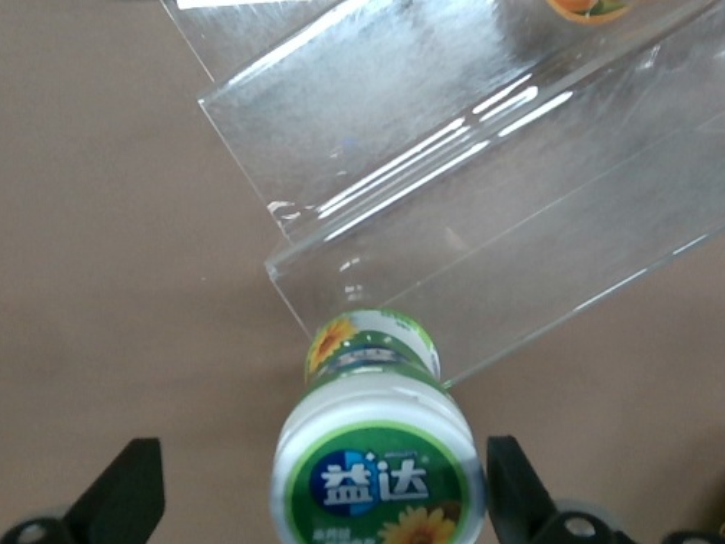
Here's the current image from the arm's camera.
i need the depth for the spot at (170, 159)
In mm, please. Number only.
347
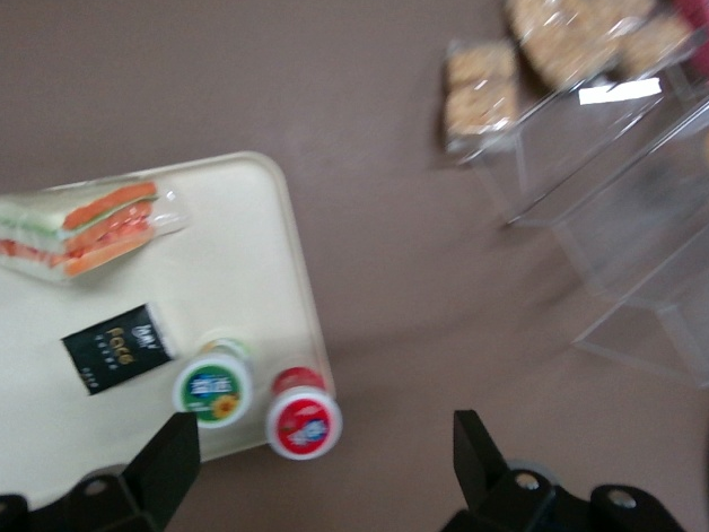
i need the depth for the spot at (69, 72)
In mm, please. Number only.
375
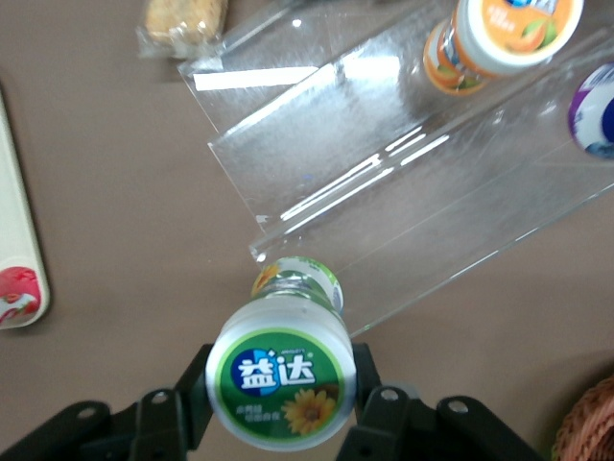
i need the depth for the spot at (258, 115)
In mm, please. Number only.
347
